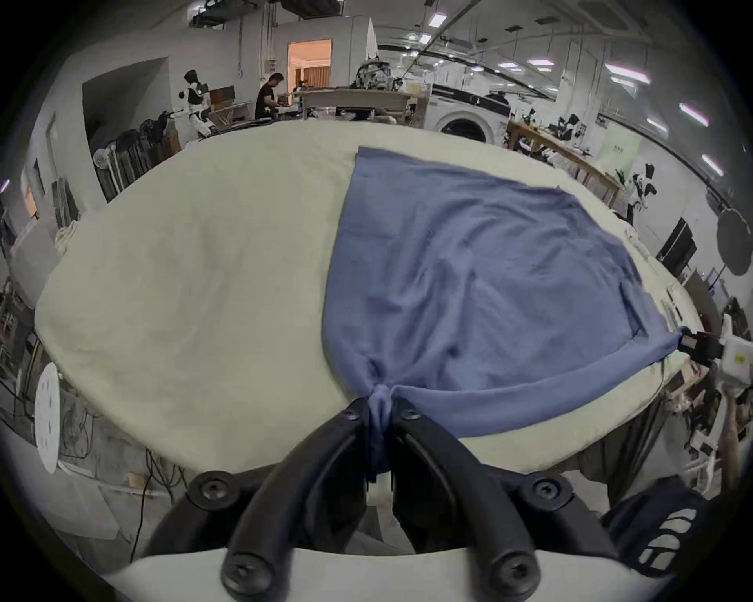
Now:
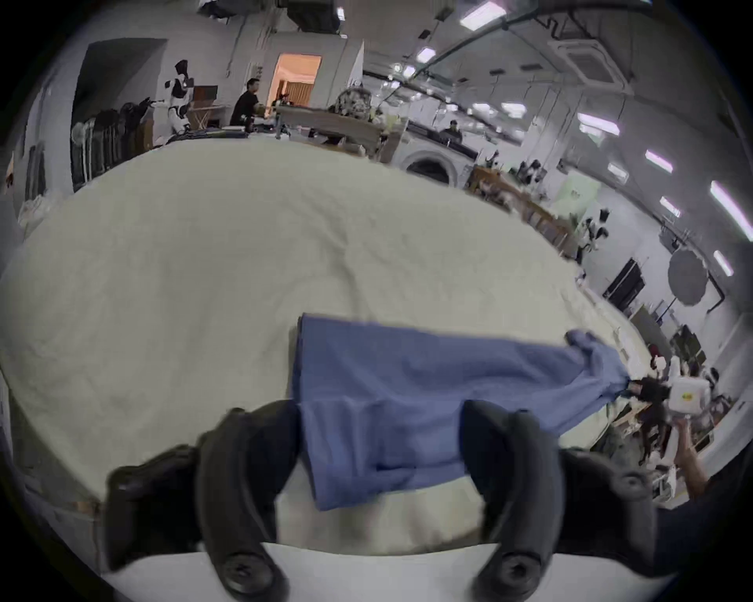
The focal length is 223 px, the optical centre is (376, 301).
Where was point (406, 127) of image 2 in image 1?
[431, 90]
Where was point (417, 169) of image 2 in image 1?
[451, 131]
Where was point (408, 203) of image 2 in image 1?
[437, 158]
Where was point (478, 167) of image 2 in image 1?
[515, 124]
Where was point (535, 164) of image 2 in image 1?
[573, 119]
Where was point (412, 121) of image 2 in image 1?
[438, 85]
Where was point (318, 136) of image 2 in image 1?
[345, 114]
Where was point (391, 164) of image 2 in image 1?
[424, 128]
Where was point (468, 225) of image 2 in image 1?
[503, 175]
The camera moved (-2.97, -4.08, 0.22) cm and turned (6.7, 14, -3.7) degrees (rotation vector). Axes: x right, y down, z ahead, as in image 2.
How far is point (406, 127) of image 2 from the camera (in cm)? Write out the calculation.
Same point in image 1: (431, 90)
Lens distortion: too large to triangulate
Depth ~ 117.3 cm
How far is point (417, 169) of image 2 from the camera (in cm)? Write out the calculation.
Same point in image 1: (451, 131)
Lens distortion: too large to triangulate
Depth ~ 141.0 cm
